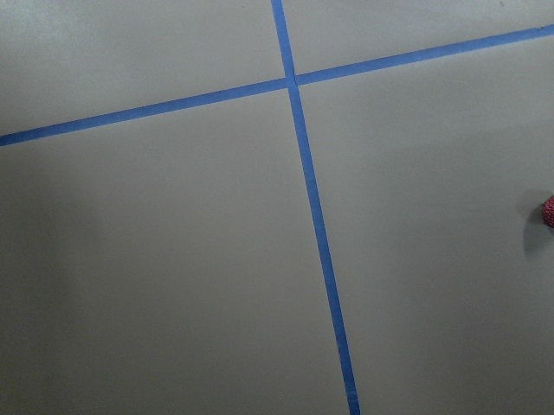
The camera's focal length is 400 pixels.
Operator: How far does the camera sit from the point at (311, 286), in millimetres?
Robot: 383 millimetres
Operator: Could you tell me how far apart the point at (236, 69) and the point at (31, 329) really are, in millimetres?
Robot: 321 millimetres
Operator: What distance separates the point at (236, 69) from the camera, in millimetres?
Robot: 382 millimetres
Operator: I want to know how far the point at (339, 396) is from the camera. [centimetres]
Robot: 38.4 centimetres
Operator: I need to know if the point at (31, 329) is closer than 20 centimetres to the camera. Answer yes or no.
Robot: no
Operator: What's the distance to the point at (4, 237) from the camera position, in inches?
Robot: 15.4 inches
